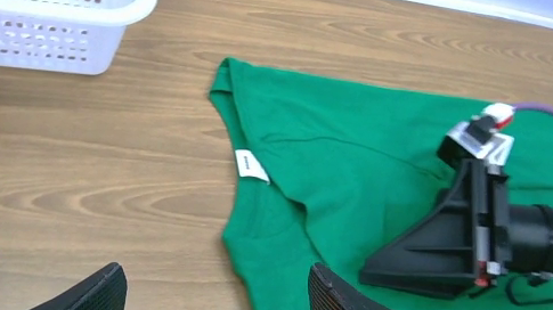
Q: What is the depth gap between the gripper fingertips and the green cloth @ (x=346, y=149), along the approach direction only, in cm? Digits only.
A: 24.9
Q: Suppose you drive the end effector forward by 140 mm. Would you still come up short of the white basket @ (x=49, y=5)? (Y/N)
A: Y
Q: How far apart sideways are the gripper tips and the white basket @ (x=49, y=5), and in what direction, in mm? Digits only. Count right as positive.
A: -118
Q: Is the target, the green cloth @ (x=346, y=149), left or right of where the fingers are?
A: right
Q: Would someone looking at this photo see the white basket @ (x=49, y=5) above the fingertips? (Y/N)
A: Y
